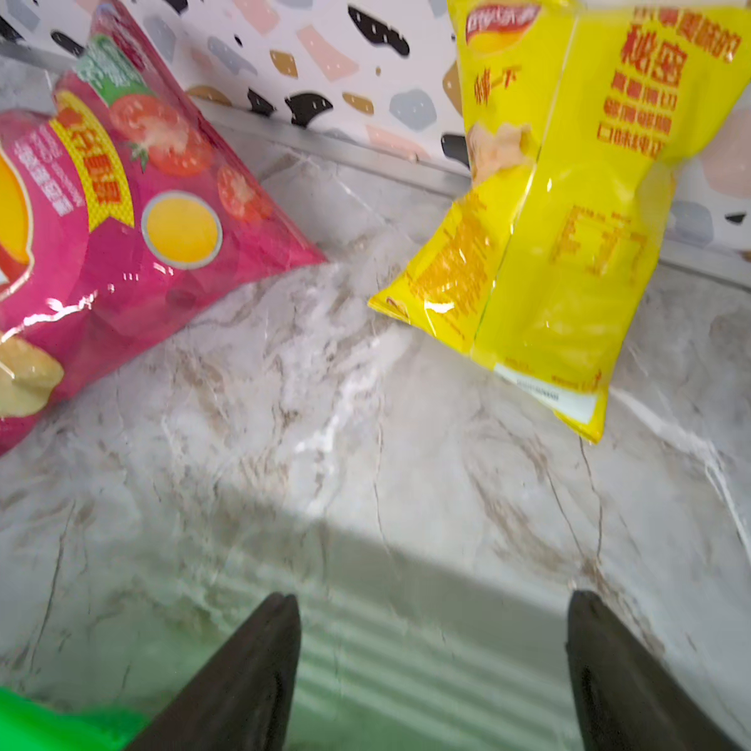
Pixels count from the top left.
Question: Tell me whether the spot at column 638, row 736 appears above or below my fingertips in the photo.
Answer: below

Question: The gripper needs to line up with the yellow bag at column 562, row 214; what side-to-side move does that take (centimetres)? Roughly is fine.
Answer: right by 6 cm

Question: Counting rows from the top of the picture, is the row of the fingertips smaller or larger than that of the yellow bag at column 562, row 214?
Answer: larger

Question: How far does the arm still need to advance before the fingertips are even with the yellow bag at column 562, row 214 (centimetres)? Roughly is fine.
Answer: roughly 16 cm

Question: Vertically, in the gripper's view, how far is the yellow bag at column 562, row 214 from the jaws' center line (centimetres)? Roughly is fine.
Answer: up by 6 cm

